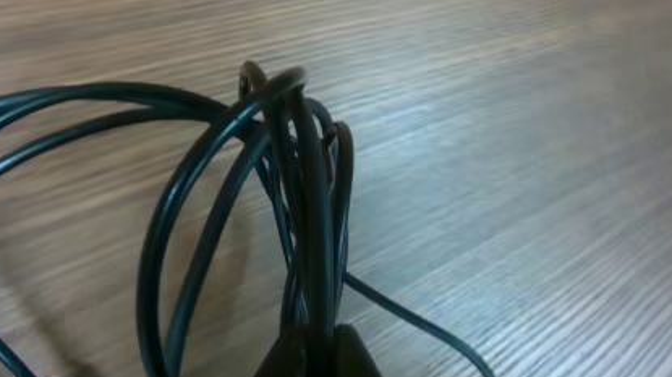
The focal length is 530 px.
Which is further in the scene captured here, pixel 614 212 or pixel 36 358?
pixel 614 212

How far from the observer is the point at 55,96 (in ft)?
0.486

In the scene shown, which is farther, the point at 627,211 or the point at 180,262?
the point at 627,211

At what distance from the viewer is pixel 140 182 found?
176mm

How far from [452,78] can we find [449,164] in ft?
0.139

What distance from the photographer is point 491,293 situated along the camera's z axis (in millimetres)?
267

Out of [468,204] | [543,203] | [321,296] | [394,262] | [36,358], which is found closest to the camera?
[321,296]

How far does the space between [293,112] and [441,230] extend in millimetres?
167

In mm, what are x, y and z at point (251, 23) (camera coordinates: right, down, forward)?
(-32, -64, 199)

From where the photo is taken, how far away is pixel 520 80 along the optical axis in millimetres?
283

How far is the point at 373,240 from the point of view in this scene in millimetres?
227

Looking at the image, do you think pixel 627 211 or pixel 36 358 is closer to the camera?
pixel 36 358

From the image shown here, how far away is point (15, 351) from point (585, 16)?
0.333 m

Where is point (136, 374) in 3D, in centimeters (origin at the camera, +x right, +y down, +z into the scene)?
(-6.6, 6.2, 17.5)

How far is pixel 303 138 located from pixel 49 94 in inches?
3.71

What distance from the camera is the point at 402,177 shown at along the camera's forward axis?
237mm

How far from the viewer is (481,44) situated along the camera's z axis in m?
0.267

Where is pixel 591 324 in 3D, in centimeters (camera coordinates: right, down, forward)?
(15.0, 7.9, 31.3)

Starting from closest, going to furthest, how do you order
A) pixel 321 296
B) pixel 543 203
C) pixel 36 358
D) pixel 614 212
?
1. pixel 321 296
2. pixel 36 358
3. pixel 543 203
4. pixel 614 212

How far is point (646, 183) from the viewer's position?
35.1 centimetres

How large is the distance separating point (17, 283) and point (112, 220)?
1.28 inches

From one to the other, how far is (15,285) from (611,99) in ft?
1.088

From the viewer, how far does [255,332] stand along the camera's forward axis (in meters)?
0.198
